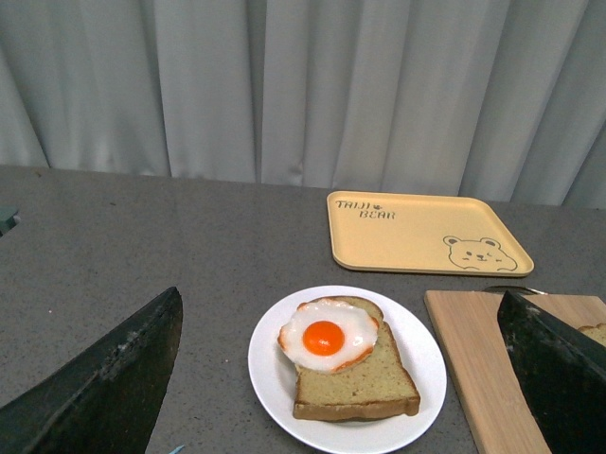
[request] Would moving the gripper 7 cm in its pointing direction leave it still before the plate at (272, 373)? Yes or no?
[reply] Yes.
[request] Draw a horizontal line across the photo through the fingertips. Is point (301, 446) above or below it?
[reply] Below.
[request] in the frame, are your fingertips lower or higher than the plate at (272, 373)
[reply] Higher.
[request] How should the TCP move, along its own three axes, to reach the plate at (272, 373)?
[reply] Left 4.0 cm, down 23.5 cm and forward 17.1 cm.
